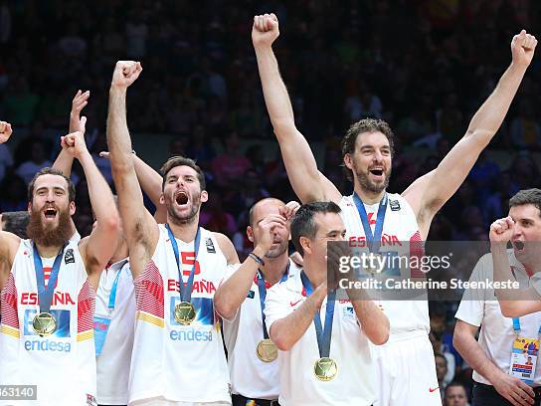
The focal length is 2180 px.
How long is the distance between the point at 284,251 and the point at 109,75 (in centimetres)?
1415

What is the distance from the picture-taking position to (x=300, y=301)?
13203mm

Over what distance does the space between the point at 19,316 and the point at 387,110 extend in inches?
709

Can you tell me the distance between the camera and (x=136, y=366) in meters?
13.7

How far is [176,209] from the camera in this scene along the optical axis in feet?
47.4

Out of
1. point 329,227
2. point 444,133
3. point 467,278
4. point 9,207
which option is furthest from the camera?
point 444,133

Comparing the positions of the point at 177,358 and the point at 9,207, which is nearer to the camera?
the point at 177,358

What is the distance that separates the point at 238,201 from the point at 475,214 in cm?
330

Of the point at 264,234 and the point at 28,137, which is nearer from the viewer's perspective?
the point at 264,234

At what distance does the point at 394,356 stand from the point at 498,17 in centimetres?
2193

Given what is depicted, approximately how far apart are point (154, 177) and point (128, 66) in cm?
175

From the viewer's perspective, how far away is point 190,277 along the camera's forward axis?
14.1 m

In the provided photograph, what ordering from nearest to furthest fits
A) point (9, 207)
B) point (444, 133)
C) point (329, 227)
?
point (329, 227) → point (9, 207) → point (444, 133)

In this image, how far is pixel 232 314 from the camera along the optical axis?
13.8 metres

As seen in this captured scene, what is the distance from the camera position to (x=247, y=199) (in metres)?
26.0

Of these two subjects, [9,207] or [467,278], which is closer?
[467,278]

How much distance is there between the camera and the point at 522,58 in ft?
50.3

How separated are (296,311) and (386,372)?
158 cm

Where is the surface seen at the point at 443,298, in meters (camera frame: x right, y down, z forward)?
(1.74, 0.96, 21.97)

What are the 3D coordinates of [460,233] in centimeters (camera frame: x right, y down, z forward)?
(239, 38, 2729)

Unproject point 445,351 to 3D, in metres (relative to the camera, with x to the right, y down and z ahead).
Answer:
(1.73, 1.47, 21.56)

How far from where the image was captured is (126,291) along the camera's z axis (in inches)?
594

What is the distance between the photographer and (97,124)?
26.7 meters
